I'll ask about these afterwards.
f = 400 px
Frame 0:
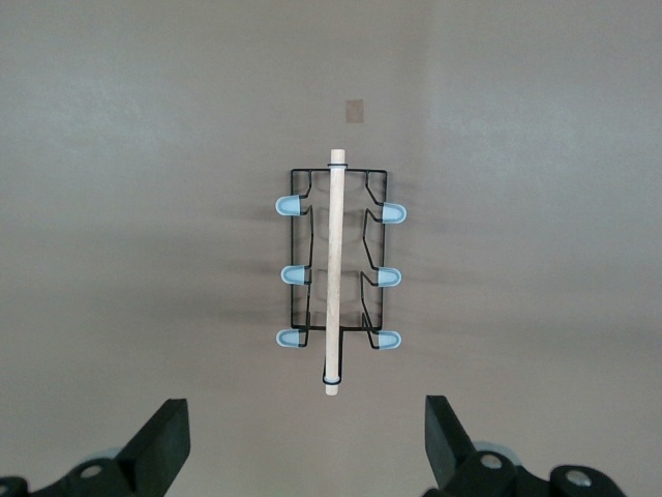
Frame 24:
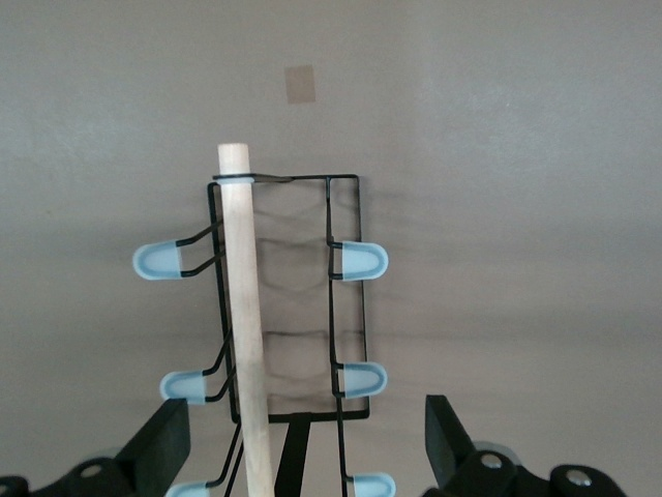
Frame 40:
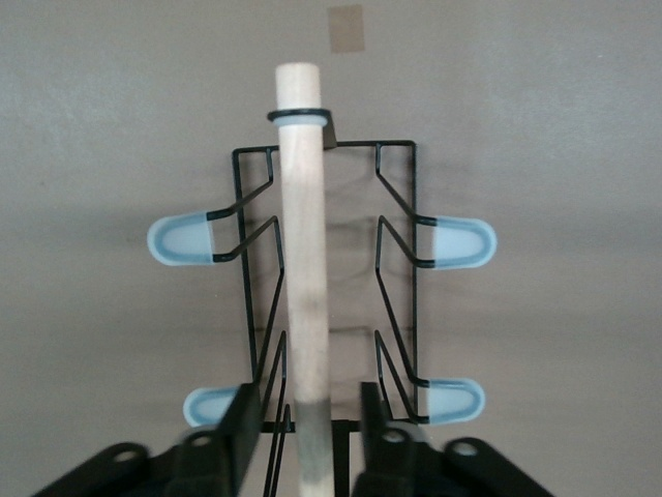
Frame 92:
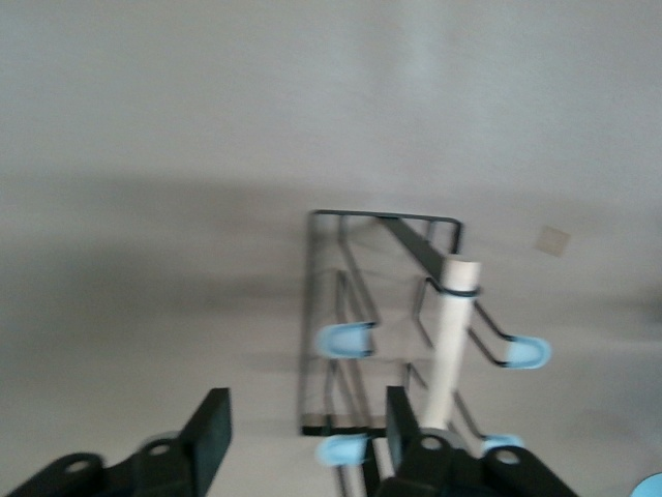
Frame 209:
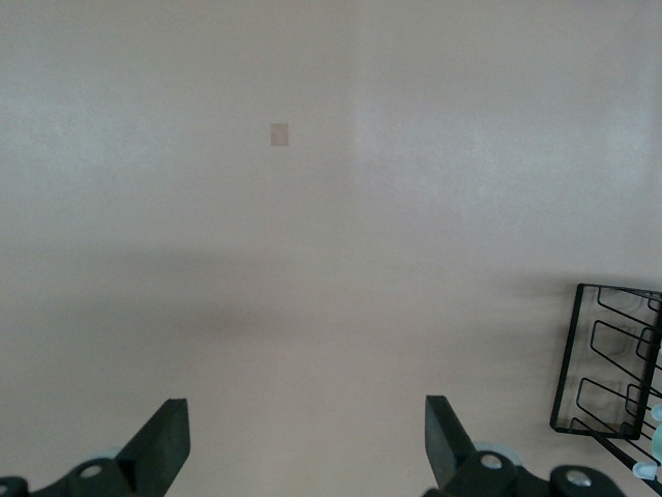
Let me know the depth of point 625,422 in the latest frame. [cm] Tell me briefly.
It's 60.4 centimeters away.

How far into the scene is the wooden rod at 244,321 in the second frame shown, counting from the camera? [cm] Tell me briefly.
Looks like 19.1 centimeters.

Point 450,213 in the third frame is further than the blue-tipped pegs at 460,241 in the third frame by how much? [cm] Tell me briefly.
Close to 14.5 centimeters.

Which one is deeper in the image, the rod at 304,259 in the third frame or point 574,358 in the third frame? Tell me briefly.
I think point 574,358 in the third frame.

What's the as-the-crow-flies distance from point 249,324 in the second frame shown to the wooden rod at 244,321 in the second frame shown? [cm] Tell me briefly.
About 0.3 centimeters apart.

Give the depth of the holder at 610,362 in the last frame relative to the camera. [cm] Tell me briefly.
Maybe 59.5 centimeters.

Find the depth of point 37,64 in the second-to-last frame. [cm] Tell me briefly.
Depth: 30.5 centimeters.

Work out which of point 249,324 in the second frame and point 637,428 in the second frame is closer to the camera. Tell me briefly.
Should be point 249,324 in the second frame.

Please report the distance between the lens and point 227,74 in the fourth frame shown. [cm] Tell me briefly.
Its depth is about 31.5 centimeters.

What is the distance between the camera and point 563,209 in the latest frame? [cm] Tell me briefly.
Somewhere near 56.3 centimeters.

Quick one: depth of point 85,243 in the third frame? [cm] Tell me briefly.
Point 85,243 in the third frame sits about 31.3 centimeters away.

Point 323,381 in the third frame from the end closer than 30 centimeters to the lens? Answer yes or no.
yes

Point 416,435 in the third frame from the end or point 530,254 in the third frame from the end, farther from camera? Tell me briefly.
It's point 530,254 in the third frame from the end.

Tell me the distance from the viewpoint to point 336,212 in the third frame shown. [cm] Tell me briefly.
The depth is 30.2 centimeters.

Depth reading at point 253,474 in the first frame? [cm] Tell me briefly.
I'd estimate 63.9 centimeters.

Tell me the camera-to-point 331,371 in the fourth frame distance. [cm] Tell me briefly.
Somewhere near 39.7 centimeters.

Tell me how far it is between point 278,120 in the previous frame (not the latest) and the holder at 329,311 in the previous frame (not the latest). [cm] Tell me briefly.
Best guess: 17.5 centimeters.

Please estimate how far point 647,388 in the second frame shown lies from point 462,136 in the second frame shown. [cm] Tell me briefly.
It's about 30.0 centimeters.

